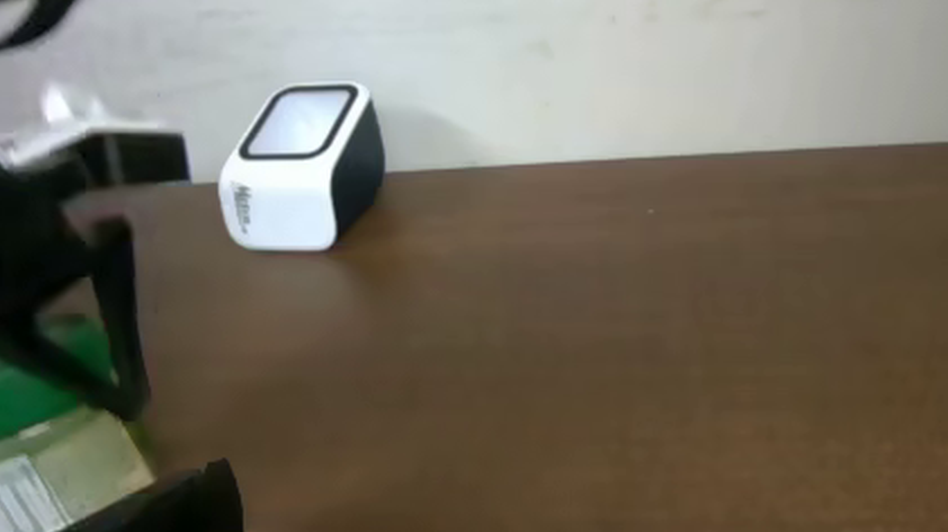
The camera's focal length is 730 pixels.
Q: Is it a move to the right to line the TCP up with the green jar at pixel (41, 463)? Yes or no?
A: no
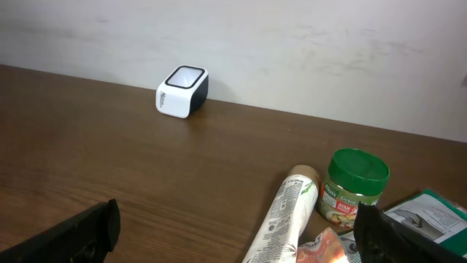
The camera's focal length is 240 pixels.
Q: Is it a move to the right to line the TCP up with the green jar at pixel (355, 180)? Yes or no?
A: yes
